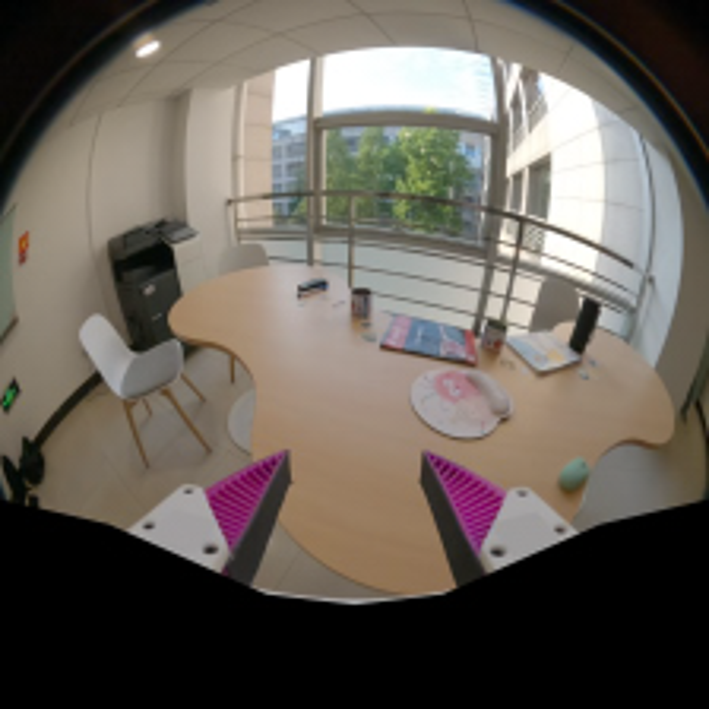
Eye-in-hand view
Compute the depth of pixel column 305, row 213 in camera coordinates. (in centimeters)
225.6 cm
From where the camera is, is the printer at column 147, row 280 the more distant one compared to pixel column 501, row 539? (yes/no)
yes
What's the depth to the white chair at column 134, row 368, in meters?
1.115 m
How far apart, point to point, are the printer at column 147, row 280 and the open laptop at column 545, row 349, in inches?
89.9 in
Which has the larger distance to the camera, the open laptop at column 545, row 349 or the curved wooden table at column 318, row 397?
the open laptop
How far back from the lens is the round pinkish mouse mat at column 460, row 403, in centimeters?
59.0 cm
